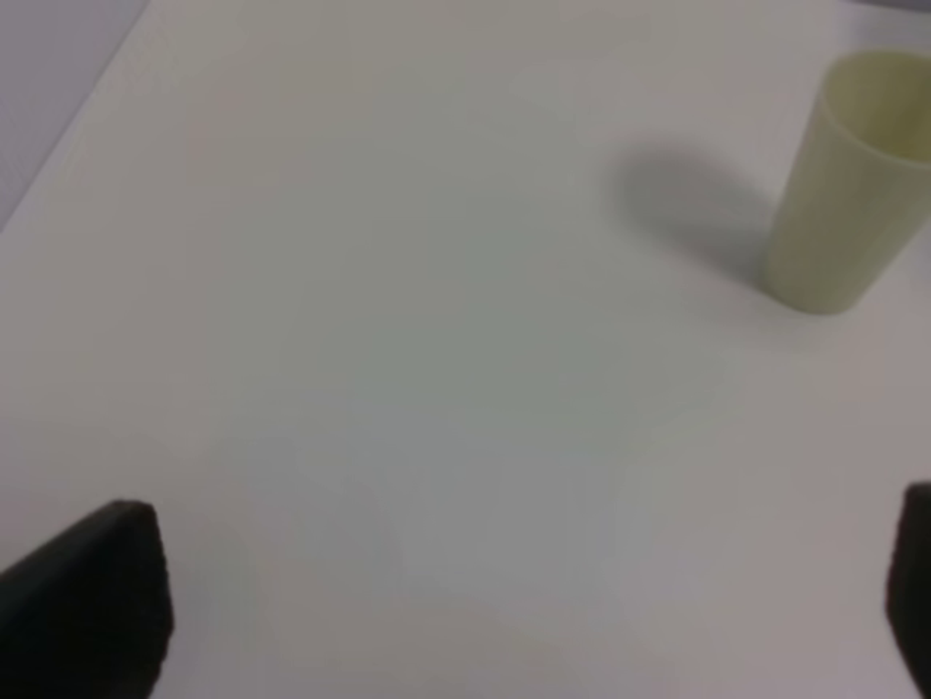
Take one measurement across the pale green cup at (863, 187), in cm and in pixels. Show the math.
Physical size ≈ 12.5 cm
Edges: (820, 312), (909, 54)
Size in pixels = √((909 - 820)² + (312 - 54)²) = 273 px
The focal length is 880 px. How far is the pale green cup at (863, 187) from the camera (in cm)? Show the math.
Distance from the camera = focal length · physical size / size in pixels = 880 · 12.5 / 273 = 40.3 cm
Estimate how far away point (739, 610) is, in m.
0.35
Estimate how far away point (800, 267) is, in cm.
43.5
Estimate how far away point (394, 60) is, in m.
0.59
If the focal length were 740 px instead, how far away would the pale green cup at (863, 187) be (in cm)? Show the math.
Distance from the camera = focal length · physical size / size in pixels = 740 · 12.5 / 273 = 33.9 cm
